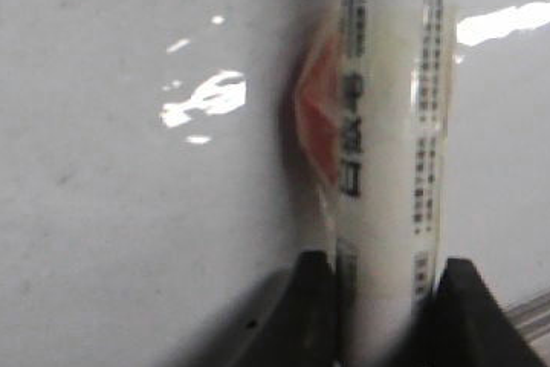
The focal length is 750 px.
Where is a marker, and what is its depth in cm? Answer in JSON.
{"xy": [397, 25], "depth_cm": 9.7}
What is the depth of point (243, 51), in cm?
12.6
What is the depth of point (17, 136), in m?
0.11
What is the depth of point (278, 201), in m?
0.13
